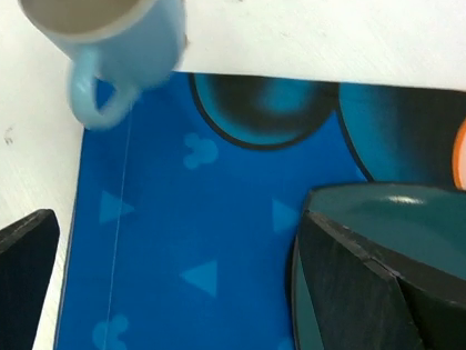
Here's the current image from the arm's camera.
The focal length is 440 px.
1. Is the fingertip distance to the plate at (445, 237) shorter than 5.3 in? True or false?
false
